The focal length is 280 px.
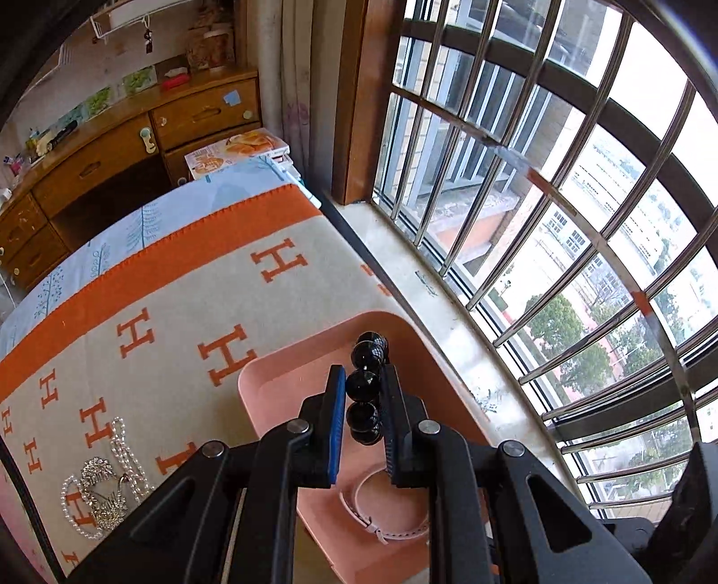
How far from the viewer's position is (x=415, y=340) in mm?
197

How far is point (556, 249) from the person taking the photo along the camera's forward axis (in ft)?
1.281

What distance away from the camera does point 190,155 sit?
0.554 m

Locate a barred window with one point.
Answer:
(560, 202)

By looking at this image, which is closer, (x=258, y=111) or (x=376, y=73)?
(x=376, y=73)

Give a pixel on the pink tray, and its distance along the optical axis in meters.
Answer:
[287,382], 0.206 meters

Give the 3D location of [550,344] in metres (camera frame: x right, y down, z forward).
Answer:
(0.413, 0.084, 0.481)

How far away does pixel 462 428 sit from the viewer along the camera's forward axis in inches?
6.96

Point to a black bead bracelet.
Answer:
(367, 386)

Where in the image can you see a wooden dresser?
(112, 148)

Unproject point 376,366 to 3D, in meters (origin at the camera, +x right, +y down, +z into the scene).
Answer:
(0.008, 0.026, 0.116)

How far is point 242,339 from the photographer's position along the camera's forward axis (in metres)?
0.225

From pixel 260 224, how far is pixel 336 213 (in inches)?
23.84

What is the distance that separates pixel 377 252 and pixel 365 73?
1.618ft

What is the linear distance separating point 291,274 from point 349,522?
224mm

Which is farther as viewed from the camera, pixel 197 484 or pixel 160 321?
pixel 160 321

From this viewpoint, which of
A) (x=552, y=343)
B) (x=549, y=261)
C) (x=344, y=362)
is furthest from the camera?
(x=552, y=343)

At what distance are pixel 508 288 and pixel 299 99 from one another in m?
0.803

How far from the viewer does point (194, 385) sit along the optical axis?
198 millimetres

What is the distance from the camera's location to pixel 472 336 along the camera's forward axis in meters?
0.653

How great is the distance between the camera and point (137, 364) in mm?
197
